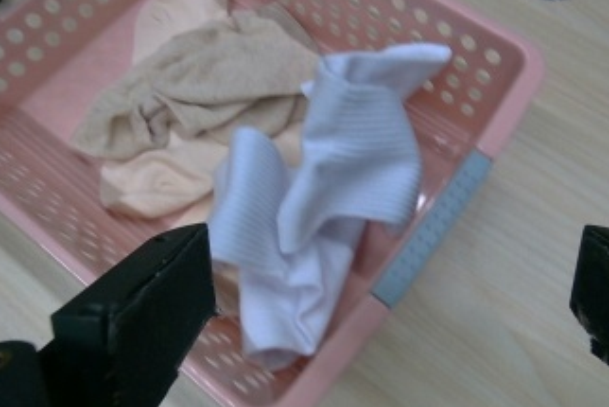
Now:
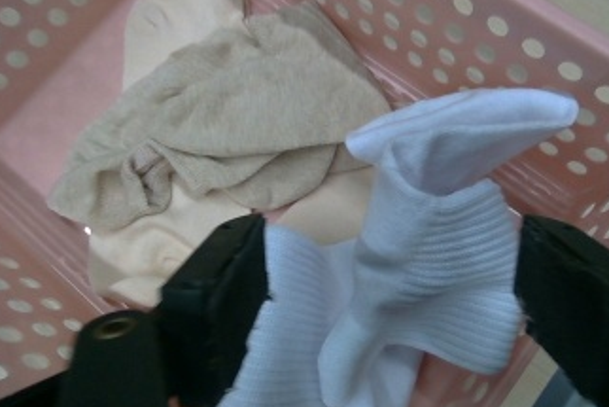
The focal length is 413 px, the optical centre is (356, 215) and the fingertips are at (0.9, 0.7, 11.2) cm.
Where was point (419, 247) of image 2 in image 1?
[341, 117]
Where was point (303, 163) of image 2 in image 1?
[271, 112]
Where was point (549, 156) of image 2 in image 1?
[449, 104]
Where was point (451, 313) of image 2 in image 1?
[369, 179]
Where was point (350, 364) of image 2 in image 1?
[300, 212]
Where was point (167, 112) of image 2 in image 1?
[169, 73]
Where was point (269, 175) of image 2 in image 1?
[245, 120]
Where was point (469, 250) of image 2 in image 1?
[377, 125]
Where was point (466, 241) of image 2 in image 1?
[373, 118]
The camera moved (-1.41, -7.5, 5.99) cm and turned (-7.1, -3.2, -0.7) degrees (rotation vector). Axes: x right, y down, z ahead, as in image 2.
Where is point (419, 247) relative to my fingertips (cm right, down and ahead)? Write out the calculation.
Same point in image 1: (341, 117)
Lens distortion: small
With the camera's turn undone = (341, 117) rotated by (7.1, 3.2, 0.7) degrees = (366, 61)
Shift in y = 61 - 247 = -186 px
Pixels from centre = 61 - 215 = -154 px
Depth = (focal length * move down - pixels from centre * move ahead) / shift = (413 * (-7.5) - (-154) * 5.99) / (-186) = (-3097.5 - (-922.46)) / (-186) = -2175.04 / (-186) = 11.7 cm
Right of the camera = (x - centre x) * depth / focal length = (419 - 356) * 11.7 / 413 = 1.8 cm
Down from the camera = (y - centre y) * depth / focal length = (247 - 215) * 11.7 / 413 = 0.9 cm
Offset = (right, down, depth) - fingertips = (1.8, 0.9, 11.7) - (0.9, 0.7, 11.2) = (0.9, 0.2, 0.5) cm
Between the fingers? yes
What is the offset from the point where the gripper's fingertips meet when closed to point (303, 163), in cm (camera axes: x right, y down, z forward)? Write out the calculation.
Same point in image 1: (271, 112)
Lens distortion: small
With the camera's turn undone = (271, 112) rotated by (7.1, 3.2, 0.7) degrees = (294, 56)
Shift in y = 56 - 163 = -107 px
Pixels from centre = 56 - 215 = -159 px
Depth = (focal length * move down - pixels from centre * move ahead) / shift = (413 * (-7.5) - (-159) * 5.99) / (-107) = (-3097.5 - (-952.41)) / (-107) = -2145.09 / (-107) = 20.0 cm
Right of the camera = (x - centre x) * depth / focal length = (303 - 356) * 20.0 / 413 = -2.6 cm
Down from the camera = (y - centre y) * depth / focal length = (163 - 215) * 20.0 / 413 = -2.5 cm
Offset = (right, down, depth) - fingertips = (-2.6, -2.5, 20.0) - (0.9, 0.7, 11.2) = (-3.5, -3.2, 8.8) cm
Between the fingers? no
